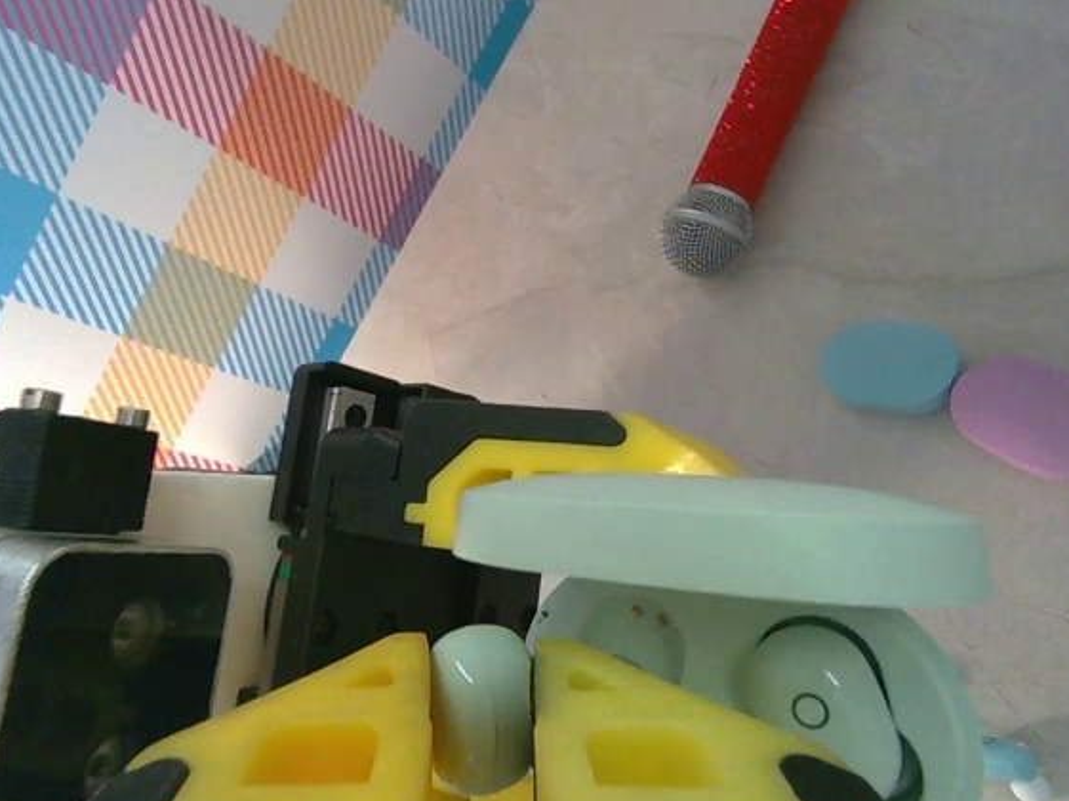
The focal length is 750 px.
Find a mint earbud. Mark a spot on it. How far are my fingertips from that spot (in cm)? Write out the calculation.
Where the fingertips would meet: at (483, 680), depth: about 9.3 cm
Mint earbud: at (481, 710), depth: about 7.9 cm
Forward = object depth - fingertip depth = 7.9 - 9.3 = -1.4 cm
Right of the fingertips: about 0.0 cm
Down from the fingertips: about -0.2 cm
Total distance = sqrt(forward^2 + right^2 + down^2) = sqrt((-1.4)^2 + 0.0^2 + (-0.2)^2) = 1.4 cm
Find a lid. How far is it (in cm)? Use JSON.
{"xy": [719, 536], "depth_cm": 7.1}
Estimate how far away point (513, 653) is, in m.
0.083
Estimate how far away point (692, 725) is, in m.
0.069
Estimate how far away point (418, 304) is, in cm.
62.7
